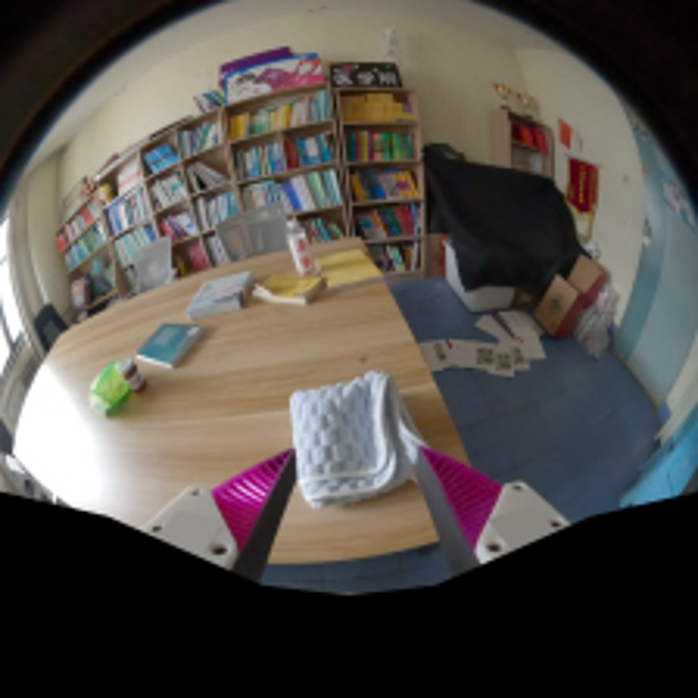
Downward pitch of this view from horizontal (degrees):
41°
